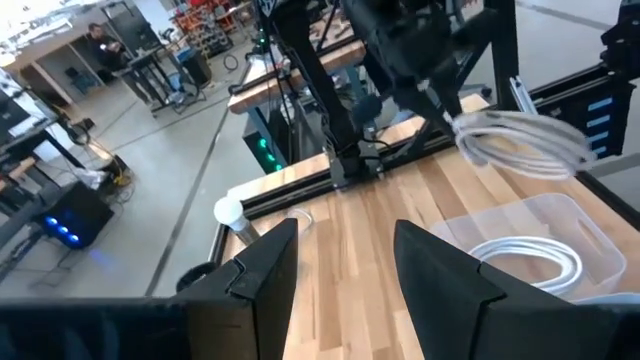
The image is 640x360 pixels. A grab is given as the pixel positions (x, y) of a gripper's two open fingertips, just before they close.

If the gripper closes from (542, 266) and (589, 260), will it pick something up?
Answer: Yes

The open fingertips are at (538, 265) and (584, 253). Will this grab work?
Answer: Yes

